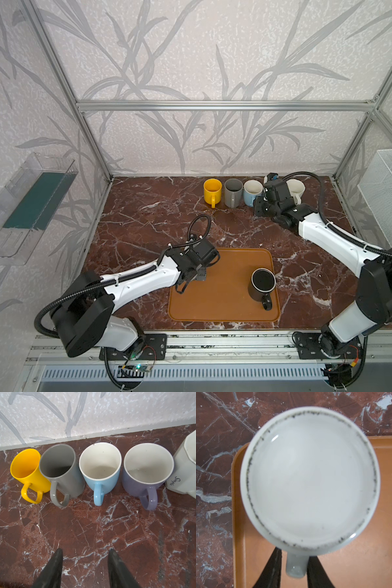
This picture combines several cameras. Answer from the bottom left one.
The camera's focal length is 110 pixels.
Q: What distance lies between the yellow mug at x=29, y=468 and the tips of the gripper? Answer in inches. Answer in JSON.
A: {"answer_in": 11.3}
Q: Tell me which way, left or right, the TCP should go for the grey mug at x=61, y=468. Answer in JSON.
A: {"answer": "left"}
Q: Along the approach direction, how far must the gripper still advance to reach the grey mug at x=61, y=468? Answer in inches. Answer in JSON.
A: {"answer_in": 8.5}
